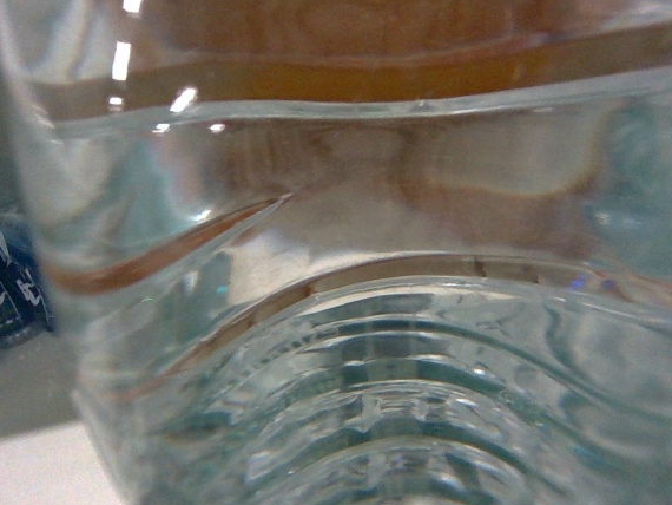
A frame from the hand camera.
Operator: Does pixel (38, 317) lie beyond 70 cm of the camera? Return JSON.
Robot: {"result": false}
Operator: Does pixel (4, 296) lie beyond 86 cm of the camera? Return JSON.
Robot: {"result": false}
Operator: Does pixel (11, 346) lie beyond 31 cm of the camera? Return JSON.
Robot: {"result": true}
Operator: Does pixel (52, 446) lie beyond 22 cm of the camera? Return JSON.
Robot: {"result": true}
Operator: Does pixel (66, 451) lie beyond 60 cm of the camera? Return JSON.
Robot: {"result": false}
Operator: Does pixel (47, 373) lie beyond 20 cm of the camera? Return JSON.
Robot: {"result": true}
